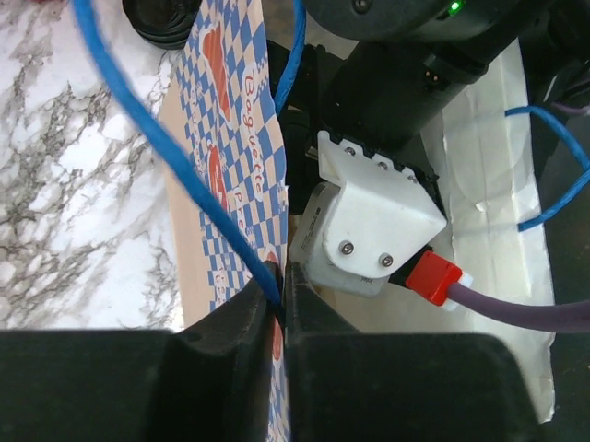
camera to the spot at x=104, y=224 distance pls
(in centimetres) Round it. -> Approx. 41 cm.
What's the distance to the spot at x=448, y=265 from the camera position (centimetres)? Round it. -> Approx. 15 cm.
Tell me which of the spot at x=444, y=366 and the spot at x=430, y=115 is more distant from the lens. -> The spot at x=430, y=115.
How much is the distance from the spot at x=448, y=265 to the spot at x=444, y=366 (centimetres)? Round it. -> Approx. 12 cm.
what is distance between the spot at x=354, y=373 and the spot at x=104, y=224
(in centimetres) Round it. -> Approx. 44 cm.
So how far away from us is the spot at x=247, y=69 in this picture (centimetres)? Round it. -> Approx. 15 cm.
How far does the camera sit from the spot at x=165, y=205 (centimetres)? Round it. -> Approx. 42 cm.
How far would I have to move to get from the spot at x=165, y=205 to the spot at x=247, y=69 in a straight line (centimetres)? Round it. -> Approx. 30 cm.
